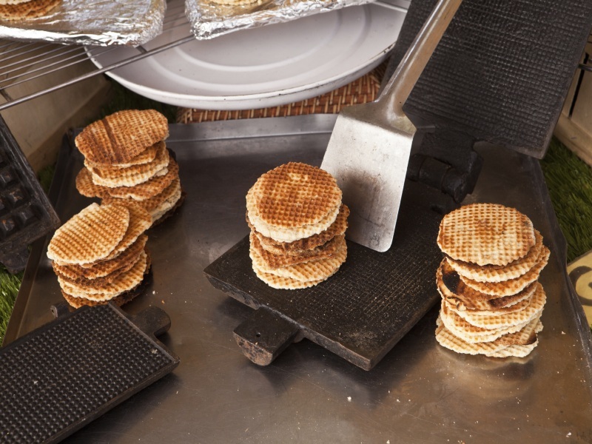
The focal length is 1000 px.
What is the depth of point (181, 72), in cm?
116.6
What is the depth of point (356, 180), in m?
0.951
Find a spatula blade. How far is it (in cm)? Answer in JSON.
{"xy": [369, 175], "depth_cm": 94.3}
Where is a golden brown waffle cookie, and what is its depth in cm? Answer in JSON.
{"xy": [128, 191], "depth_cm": 99.9}
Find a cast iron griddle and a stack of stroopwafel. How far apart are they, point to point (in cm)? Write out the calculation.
Cast iron griddle: at (345, 296), depth ≈ 91.6 cm
Stack of stroopwafel: at (490, 280), depth ≈ 82.7 cm
Difference in the image plane ≈ 11.8 cm
Depth difference = 91.6 - 82.7 = 8.9 cm
Straight-line distance = √(difference in the image plane² + depth difference²) = √(11.8² + 8.9²) = 14.8 cm
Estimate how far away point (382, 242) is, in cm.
95.1
